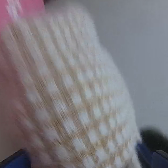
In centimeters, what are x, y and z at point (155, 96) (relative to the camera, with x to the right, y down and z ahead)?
(40.5, 6.5, 109.0)

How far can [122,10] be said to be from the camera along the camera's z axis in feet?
4.409

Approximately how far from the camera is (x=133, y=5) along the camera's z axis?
1323 mm

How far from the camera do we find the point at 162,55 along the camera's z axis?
113.6 centimetres

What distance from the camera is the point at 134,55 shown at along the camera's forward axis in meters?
1.210

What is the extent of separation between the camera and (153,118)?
41.78 inches

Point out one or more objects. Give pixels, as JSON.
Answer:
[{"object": "checked cloth", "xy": [74, 111]}]

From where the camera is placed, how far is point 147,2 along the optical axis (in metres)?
1.282

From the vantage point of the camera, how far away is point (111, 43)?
1.305m

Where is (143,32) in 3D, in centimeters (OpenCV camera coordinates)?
(37.8, -33.6, 123.0)

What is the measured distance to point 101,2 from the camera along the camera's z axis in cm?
144.6

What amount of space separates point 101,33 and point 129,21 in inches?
8.13
